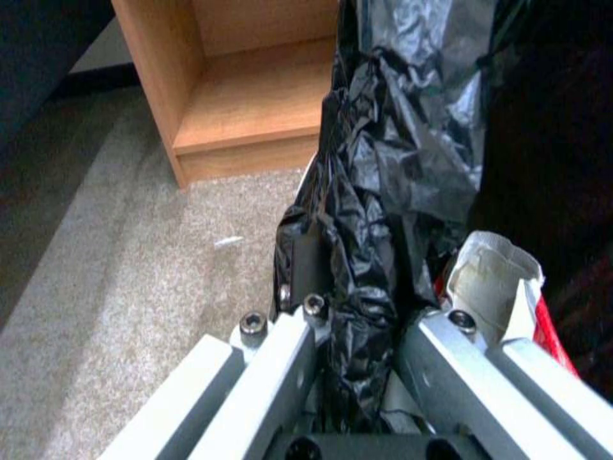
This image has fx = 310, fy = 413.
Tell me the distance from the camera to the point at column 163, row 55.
~55.3 centimetres.
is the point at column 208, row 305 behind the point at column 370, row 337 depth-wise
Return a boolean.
True
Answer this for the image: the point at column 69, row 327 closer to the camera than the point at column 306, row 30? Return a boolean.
True
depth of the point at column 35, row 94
~42.5 centimetres.
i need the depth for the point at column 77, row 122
~81.7 centimetres.
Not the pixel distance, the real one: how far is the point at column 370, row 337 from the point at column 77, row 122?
~98.8 centimetres.
